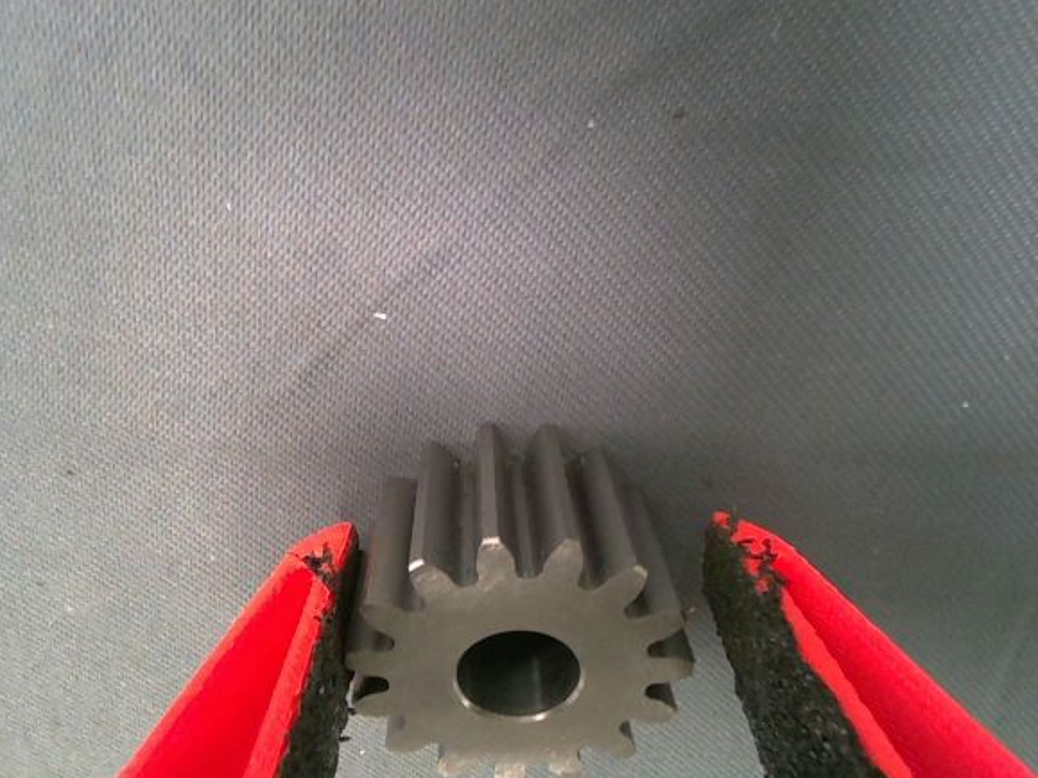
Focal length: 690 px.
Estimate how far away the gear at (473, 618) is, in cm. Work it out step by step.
True size: about 3.9 cm
Edge pixels: (348, 661), (662, 556)
Apparent size = sqrt((662 - 348)^2 + (661 - 556)^2) = 331 px
Distance from the camera = focal length * true size / apparent size = 690 * 3.9 / 331 = 8.1 cm
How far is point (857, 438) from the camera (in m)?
0.100
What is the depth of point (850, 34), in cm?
7.8
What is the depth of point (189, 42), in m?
0.079
